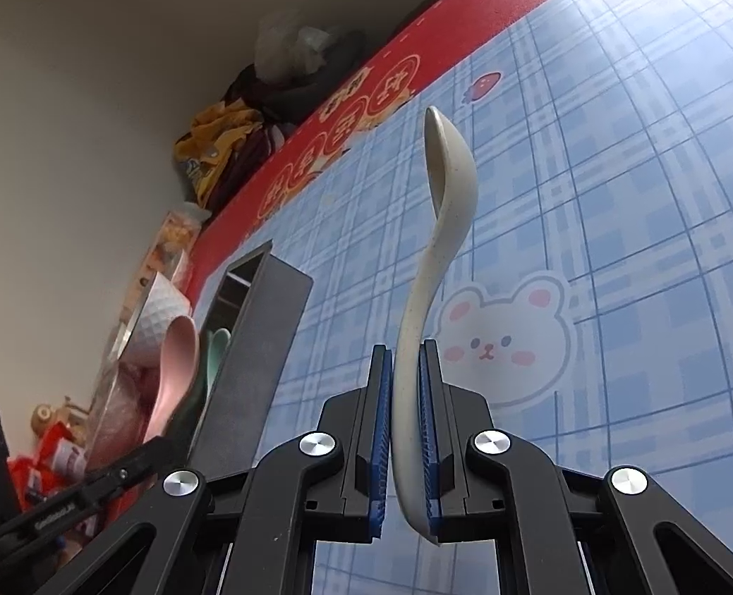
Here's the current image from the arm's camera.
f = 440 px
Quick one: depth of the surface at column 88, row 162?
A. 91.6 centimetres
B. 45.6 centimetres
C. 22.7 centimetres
A
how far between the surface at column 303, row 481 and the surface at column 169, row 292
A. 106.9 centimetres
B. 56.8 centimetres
B
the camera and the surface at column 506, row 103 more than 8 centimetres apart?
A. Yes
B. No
A
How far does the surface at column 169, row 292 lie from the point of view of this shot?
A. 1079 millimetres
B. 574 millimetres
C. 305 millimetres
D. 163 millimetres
B
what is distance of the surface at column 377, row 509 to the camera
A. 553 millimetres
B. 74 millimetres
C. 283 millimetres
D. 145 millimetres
B
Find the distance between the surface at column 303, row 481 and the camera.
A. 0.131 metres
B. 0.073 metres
B
